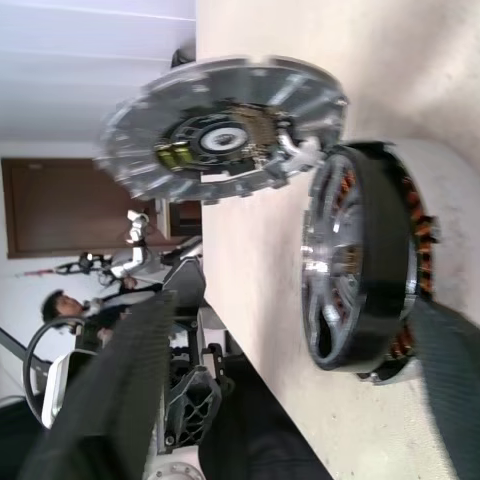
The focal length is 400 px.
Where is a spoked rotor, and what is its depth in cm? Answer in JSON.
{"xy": [256, 124], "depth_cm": 14.9}
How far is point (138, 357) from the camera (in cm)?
7.5
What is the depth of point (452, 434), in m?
0.075
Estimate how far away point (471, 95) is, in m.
0.126
